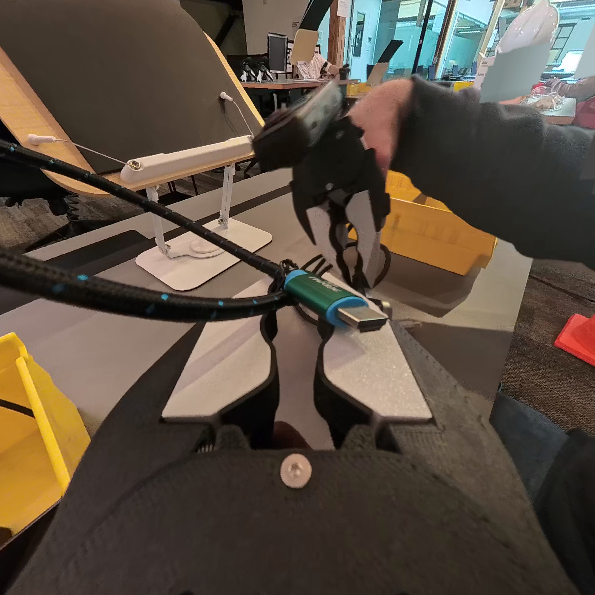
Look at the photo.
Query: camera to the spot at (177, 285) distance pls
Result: roughly 40.5 centimetres
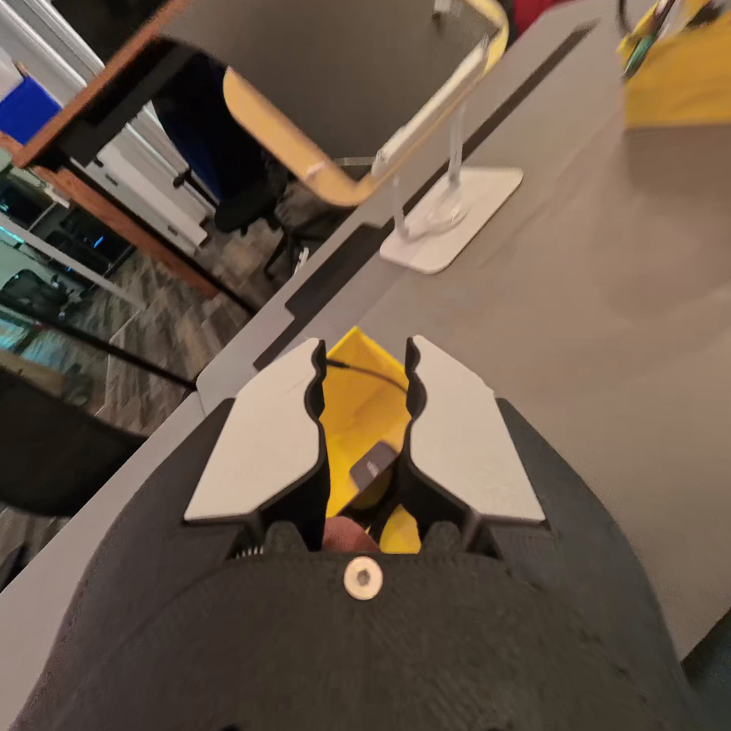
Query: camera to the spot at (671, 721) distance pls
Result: roughly 3.9 centimetres
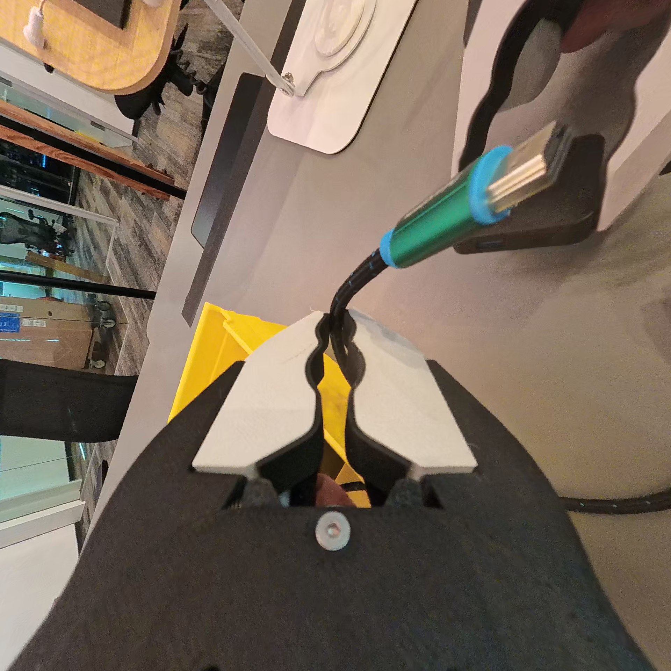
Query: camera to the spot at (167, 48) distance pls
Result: roughly 19.5 centimetres
